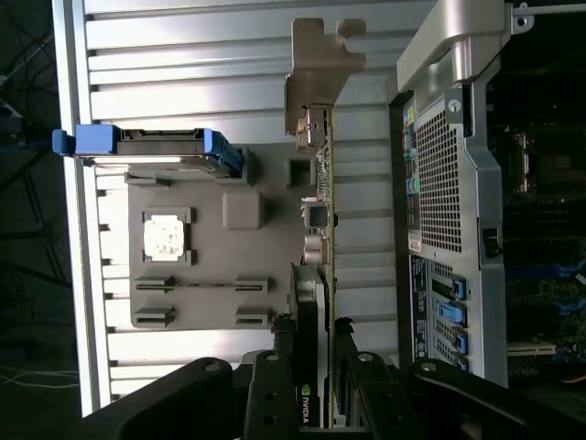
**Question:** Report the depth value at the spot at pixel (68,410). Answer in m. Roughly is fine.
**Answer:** approximately 1.32 meters

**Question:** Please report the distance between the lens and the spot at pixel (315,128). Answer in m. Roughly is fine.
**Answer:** approximately 0.14 meters

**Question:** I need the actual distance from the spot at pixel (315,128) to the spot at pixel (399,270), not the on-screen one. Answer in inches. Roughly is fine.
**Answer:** approximately 11 inches

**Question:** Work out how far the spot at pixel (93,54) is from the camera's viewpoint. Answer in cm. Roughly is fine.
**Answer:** approximately 41 centimeters

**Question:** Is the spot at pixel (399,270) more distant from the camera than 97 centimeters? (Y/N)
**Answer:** N

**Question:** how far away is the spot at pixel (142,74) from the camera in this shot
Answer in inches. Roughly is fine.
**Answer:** approximately 16 inches

